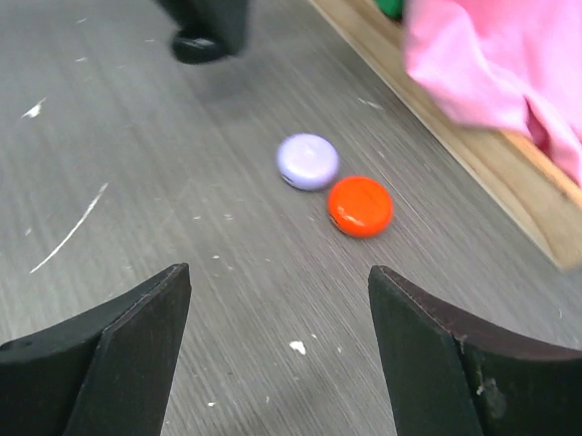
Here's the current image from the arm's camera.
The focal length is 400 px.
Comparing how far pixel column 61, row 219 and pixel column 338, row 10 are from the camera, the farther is pixel column 338, row 10.
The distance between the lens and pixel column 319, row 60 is 40.1 centimeters.
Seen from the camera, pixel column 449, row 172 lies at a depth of 35.0 centimeters.
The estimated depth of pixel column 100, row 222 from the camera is 27.4 centimeters.
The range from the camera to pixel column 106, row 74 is 34.7 centimeters.
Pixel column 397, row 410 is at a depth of 11.4 centimeters.
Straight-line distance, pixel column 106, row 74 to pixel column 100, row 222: 15.2 centimeters.
